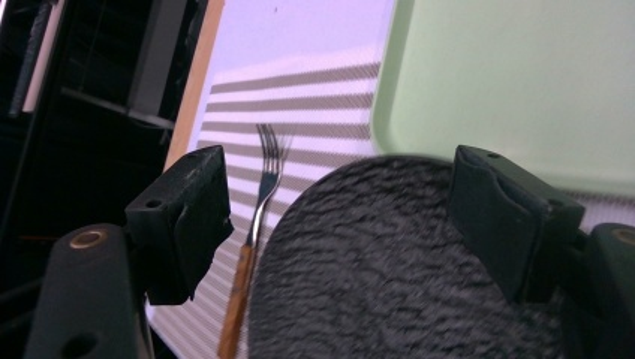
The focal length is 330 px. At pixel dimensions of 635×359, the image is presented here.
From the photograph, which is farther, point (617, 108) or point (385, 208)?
point (385, 208)

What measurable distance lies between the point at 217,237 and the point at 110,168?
153.1 cm

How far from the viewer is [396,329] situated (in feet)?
0.576

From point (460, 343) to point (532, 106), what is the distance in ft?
0.394

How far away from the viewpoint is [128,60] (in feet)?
4.708

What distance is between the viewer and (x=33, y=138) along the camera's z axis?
34.89 inches

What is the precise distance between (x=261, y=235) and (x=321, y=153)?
9.1 centimetres

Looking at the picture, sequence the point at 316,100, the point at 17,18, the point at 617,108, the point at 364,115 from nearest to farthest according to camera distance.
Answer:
the point at 617,108, the point at 364,115, the point at 316,100, the point at 17,18

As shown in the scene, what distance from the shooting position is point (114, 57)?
4.578 feet

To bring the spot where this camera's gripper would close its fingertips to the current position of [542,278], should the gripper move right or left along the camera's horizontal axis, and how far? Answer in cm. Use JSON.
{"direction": "right", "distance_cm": 4.3}

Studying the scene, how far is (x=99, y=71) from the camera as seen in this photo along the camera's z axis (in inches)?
53.76

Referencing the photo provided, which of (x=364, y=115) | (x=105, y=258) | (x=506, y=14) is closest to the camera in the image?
(x=105, y=258)

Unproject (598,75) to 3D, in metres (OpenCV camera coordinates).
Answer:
(0.125, -0.047, 0.144)

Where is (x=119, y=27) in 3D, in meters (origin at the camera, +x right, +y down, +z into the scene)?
(-0.849, -0.652, 1.378)

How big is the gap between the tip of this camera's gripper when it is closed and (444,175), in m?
0.082

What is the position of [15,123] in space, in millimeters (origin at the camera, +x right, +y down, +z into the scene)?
(-1003, -188, 1072)

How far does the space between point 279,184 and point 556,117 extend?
19.5 cm

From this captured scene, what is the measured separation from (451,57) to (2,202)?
1.447m

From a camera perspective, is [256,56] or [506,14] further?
[256,56]

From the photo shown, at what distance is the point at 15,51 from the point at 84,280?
1404 mm

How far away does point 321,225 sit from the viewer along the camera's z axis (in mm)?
218

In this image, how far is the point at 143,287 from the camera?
2.75 inches

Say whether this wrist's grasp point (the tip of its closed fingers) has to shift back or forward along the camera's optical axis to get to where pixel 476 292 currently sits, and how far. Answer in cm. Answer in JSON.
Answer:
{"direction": "forward", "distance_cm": 4.5}

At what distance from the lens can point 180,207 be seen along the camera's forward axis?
0.079 m

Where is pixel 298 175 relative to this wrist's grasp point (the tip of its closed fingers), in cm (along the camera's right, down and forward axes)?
(-2.0, 0.1, 15.6)

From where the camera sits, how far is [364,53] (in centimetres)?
24.1

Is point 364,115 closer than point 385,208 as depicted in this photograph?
No
